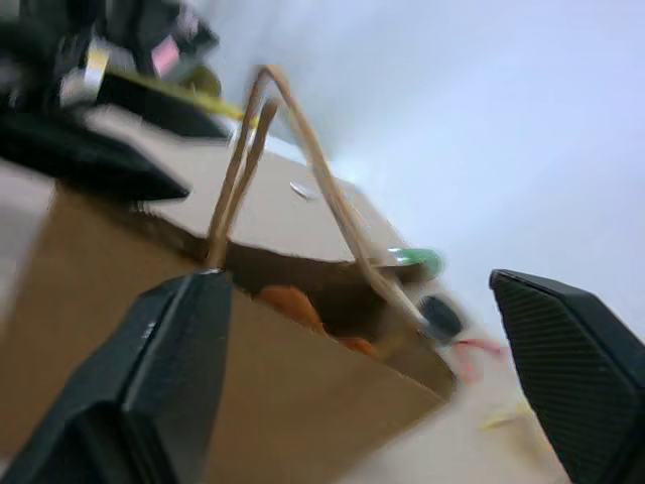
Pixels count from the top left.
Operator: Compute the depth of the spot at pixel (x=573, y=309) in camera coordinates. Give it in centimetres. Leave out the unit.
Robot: 7.2
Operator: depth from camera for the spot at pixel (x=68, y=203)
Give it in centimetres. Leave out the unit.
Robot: 13.4
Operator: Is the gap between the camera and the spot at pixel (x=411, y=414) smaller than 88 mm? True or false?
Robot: False
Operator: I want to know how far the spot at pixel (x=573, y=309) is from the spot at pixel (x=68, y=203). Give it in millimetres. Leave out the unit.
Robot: 148
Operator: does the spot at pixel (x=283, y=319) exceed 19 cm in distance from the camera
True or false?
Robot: False
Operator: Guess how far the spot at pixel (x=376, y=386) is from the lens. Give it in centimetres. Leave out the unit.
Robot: 17.4
